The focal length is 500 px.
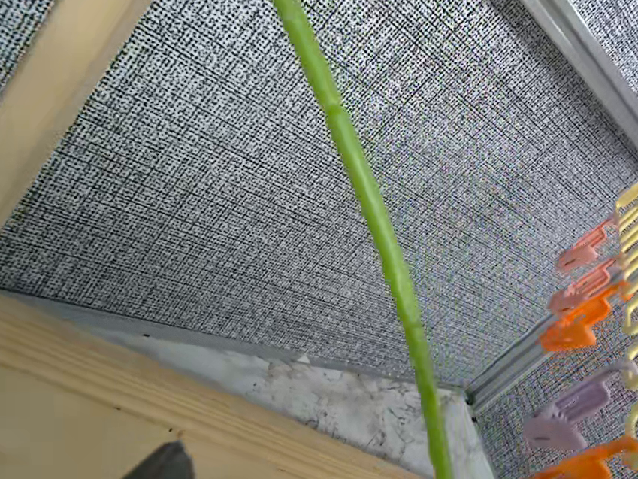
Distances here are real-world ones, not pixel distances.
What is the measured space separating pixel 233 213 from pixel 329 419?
0.255 m

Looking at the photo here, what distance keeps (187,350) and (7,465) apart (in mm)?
174

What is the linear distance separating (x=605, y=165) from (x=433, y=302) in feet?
0.946

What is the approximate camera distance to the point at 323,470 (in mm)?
537

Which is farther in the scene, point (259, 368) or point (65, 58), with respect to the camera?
point (259, 368)

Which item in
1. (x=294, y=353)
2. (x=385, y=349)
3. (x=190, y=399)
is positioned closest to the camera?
(x=190, y=399)

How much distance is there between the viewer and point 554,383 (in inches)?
30.52

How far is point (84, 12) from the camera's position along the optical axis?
17.8cm

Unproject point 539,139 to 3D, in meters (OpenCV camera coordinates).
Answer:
(0.253, -0.106, 0.530)

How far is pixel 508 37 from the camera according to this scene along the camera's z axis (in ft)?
1.423

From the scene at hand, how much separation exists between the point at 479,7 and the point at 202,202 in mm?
306

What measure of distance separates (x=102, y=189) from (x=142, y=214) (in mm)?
40

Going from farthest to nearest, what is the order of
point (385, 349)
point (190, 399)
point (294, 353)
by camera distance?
1. point (385, 349)
2. point (294, 353)
3. point (190, 399)

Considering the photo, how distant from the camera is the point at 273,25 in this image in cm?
40.3

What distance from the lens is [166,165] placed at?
1.550 feet

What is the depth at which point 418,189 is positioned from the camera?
0.549m

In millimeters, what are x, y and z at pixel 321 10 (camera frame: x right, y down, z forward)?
(4, -172, 397)

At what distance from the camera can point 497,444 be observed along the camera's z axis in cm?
82.4

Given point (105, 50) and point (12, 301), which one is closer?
point (105, 50)

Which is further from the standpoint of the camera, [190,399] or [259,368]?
[259,368]

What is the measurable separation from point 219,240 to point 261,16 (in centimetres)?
22.1

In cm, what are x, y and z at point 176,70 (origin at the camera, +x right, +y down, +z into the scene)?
(-10.6, -12.6, 41.7)

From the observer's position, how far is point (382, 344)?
0.730 m
